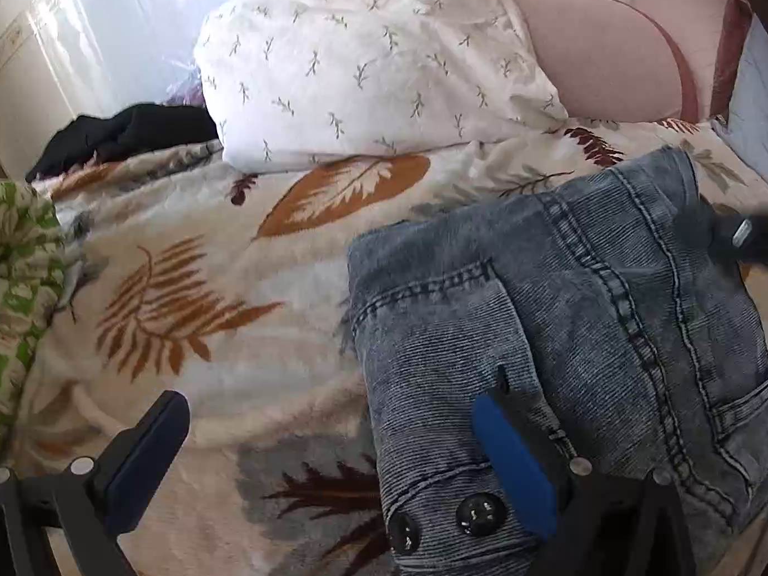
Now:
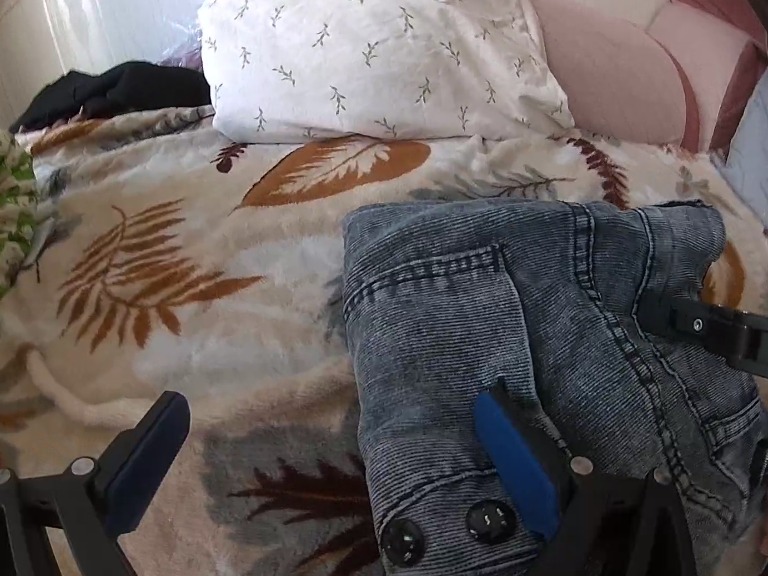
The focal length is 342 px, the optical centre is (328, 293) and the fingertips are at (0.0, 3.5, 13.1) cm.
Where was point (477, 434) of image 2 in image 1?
[474, 431]
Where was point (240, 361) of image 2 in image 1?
[266, 380]
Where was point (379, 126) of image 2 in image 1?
[379, 145]
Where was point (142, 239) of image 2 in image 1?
[169, 276]
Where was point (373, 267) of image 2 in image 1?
[374, 288]
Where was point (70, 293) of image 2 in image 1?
[107, 331]
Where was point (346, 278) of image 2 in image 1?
[352, 300]
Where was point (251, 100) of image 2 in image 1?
[256, 133]
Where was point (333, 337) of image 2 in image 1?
[346, 353]
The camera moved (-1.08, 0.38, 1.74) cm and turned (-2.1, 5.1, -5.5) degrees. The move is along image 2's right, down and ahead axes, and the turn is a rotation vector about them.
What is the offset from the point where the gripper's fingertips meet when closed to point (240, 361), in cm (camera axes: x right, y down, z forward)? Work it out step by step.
In image 1: (266, 380)
Lens distortion: small
Corrected for the turn = (266, 380) rotated by (2.1, -5.1, 5.5) degrees = (227, 361)
Disparity in x = 227 - 240 = -13 px
Pixels from centre = 227 - 328 = -101 px
Depth = (focal length * move right - pixels from centre * move ahead) / disparity = (342 * (-1.08) - (-101) * 1.74) / (-13) = (-369.36 - (-175.74)) / (-13) = -193.62 / (-13) = 14.9 cm
Right of the camera = (x - centre x) * depth / focal length = (240 - 328) * 14.9 / 342 = -3.8 cm
Down from the camera = (y - centre y) * depth / focal length = (361 - 293) * 14.9 / 342 = 3.0 cm
Offset = (right, down, depth) - fingertips = (-3.8, 3.0, 14.9) - (0.0, 3.5, 13.1) = (-3.8, -0.5, 1.8) cm
If I closed now, would that point be between the fingertips? no
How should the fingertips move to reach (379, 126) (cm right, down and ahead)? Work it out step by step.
In image 1: (379, 145)
Lens distortion: large, but it has little effect on this depth
Corrected for the turn = (379, 145) rotated by (2.1, -5.1, 5.5) degrees = (363, 136)
Disparity in x = 363 - 379 = -16 px
Pixels from centre = 363 - 328 = 35 px
Depth = (focal length * move right - pixels from centre * move ahead) / disparity = (342 * (-1.08) - 35 * 1.74) / (-16) = (-369.36 - 60.9) / (-16) = -430.26 / (-16) = 26.9 cm
Right of the camera: about 4.5 cm
Down from the camera: about -14.5 cm
Offset = (right, down, depth) - fingertips = (4.5, -14.5, 26.9) - (0.0, 3.5, 13.1) = (4.5, -18.0, 13.8) cm
If I closed now, would that point be between the fingertips? no
